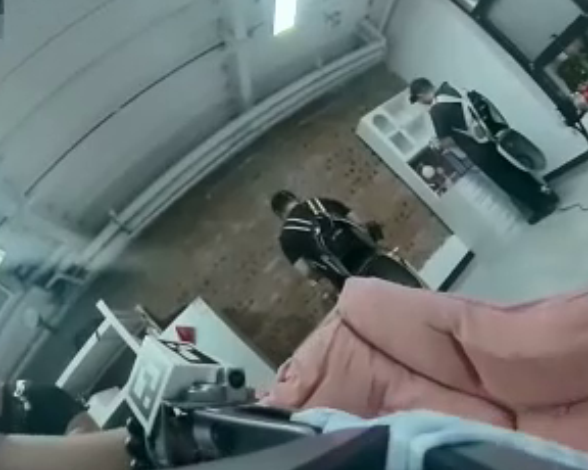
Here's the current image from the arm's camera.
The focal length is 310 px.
- Give the depth of the point at (346,11) relative to the camera. Give it in meters.
= 2.99
- Measure how far the point at (129,189) and the point at (188,58) are from each other. Give it in meters.
= 1.31
- Tell me which of the point at (168,35) and the point at (540,127) sits nearer to the lens.
= point at (168,35)
- Say the depth of the point at (188,58). Give it in meters.
= 2.35
- I need to know which is nearer the camera, the point at (325,395) or the point at (364,95).
= point at (325,395)
- Now find how far the point at (325,395) is from the point at (168,35). Give it in meters.
= 2.45
- How far away from the viewer does the point at (129,189) sit in meters?
= 3.00
